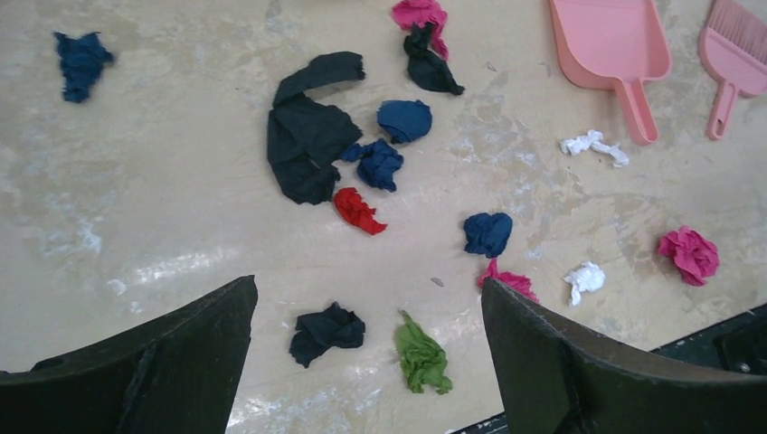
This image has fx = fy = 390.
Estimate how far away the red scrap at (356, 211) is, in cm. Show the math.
Physical span ≈ 5.1 cm
Edge pixels: (338, 192), (377, 233)
Apparent span = √((377 − 338)² + (233 − 192)²) = 57 px
Distance = focal length × physical span / apparent span = 390 × 5.1 / 57 = 34.9 cm
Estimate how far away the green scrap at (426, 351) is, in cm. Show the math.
Physical span ≈ 3.9 cm
Edge pixels: (401, 357), (441, 348)
Apparent span = √((441 − 401)² + (357 − 348)²) = 41 px
Distance = focal length × physical span / apparent span = 390 × 3.9 / 41 = 37.1 cm
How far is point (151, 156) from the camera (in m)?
0.331
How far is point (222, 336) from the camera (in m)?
0.115
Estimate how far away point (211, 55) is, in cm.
35.2
